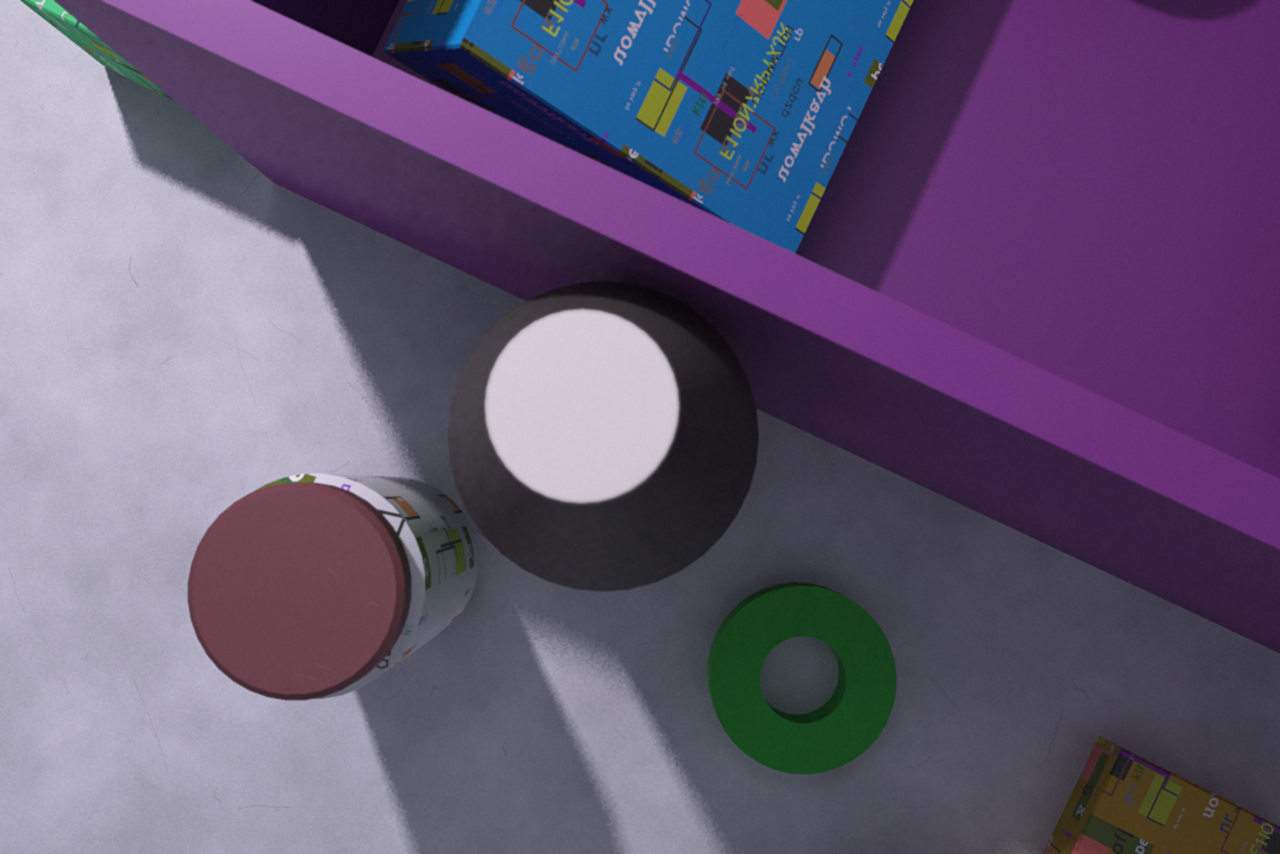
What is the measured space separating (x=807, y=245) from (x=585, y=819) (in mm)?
237

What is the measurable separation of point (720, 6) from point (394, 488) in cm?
18.6

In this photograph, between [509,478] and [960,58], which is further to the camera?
[960,58]

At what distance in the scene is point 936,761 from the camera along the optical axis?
0.495 m

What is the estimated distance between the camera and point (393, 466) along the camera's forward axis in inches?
19.71

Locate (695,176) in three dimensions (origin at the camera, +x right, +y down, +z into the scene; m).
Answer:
(0.018, -0.082, 0.423)

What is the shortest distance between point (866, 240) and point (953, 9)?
0.321 feet

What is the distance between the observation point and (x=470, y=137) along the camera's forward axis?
11.18 inches

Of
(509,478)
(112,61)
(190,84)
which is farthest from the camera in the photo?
(112,61)

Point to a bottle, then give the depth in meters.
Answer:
[603, 436], 0.200 meters

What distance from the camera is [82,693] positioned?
1.629ft

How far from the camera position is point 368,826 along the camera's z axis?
0.494 metres

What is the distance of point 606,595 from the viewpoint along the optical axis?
1.635 feet

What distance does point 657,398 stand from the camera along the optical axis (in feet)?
0.656

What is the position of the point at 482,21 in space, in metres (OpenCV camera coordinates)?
(-0.046, -0.117, 0.373)

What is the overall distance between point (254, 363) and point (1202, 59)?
38.9cm

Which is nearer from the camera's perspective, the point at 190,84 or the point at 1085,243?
the point at 190,84

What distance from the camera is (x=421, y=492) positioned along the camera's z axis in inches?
17.56
